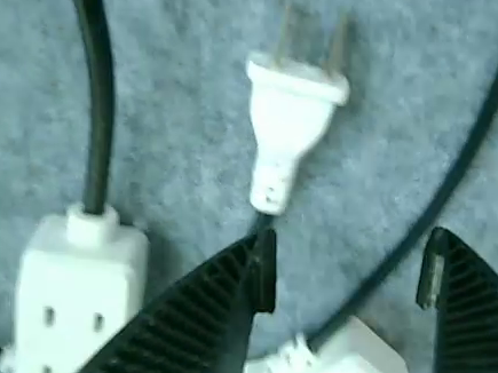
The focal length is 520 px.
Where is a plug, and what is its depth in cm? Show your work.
Location: (297, 95)
Edge pixels: (250, 108), (334, 110)
Size in the image = sqrt((334 - 250)**2 + (110 - 108)**2) = 84 px
Real size ~ 2.1 cm
Depth = focal length * real size / size in the image = 520 * 2.1 / 84 = 13.0 cm
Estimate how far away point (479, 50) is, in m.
0.139
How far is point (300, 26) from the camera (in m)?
0.133
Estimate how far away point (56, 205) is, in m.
0.149
